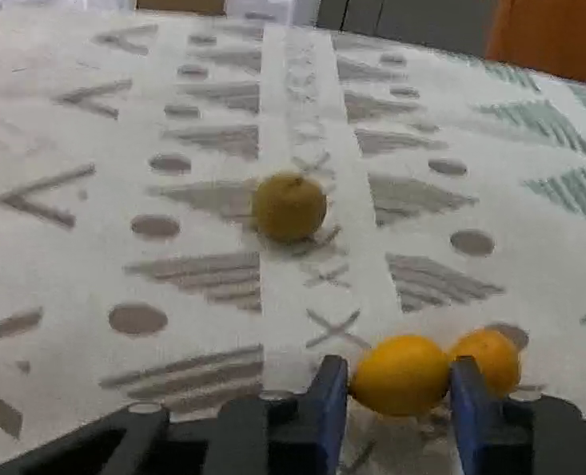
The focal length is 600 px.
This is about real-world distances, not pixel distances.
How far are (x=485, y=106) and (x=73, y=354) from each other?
275 mm

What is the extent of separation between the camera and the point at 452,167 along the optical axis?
268mm

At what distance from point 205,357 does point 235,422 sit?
79 mm

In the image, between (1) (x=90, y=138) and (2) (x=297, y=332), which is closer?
(2) (x=297, y=332)

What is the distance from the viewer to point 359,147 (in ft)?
0.898

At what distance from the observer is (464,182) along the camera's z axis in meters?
0.259

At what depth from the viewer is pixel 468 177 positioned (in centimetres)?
26.3

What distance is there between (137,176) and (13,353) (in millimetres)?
99

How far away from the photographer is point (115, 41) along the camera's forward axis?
13.61 inches

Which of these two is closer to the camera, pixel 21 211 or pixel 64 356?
pixel 64 356

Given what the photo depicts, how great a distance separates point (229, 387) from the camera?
16.7 cm

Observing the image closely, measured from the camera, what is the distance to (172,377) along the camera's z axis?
166 millimetres

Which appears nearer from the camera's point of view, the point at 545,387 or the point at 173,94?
the point at 545,387

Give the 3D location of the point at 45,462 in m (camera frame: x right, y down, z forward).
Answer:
(-0.039, 0.034, 0.082)

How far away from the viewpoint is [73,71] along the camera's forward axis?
1.022ft

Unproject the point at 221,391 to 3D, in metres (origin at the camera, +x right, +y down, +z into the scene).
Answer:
(-0.021, 0.044, 0.166)

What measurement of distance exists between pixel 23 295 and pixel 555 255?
20.5 cm
